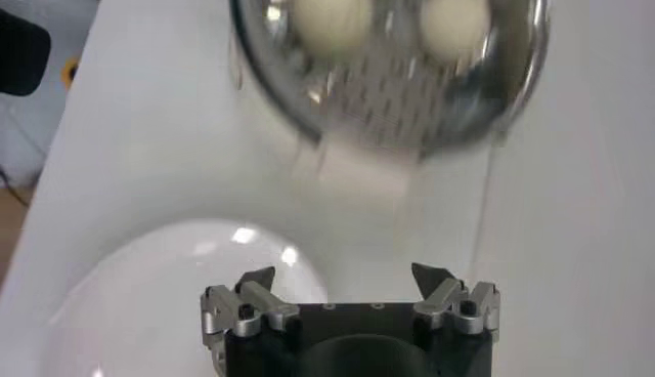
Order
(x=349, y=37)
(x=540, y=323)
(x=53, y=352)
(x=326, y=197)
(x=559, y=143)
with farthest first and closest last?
(x=559, y=143) → (x=540, y=323) → (x=326, y=197) → (x=53, y=352) → (x=349, y=37)

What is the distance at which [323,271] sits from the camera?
0.457 m

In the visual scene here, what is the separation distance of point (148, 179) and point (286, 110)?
21.2 cm

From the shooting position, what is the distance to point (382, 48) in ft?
1.101

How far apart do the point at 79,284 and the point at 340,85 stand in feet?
1.086

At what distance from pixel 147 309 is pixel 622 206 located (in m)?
0.860

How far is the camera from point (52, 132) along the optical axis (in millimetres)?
789

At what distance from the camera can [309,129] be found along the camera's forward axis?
280 mm

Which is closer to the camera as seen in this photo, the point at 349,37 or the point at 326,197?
the point at 349,37

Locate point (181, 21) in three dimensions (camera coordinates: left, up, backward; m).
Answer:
(0.184, 0.215, -0.413)

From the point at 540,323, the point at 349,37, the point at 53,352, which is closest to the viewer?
the point at 349,37

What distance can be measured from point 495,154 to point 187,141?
0.484 meters

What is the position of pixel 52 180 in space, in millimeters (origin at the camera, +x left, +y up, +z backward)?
(298, 15, -358)

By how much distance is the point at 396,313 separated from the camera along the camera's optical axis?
0.523 feet

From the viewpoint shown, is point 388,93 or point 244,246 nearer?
point 388,93

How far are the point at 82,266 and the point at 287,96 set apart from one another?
0.969 feet

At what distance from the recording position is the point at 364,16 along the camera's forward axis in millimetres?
289

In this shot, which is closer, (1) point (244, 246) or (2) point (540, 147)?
(1) point (244, 246)

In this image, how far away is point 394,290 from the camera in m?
0.493

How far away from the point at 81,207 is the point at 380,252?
0.372m

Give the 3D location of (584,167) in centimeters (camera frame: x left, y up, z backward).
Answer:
(-49.2, 5.3, -64.4)

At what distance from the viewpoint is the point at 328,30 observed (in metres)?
0.283

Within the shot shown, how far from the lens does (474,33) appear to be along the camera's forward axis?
1.082 ft
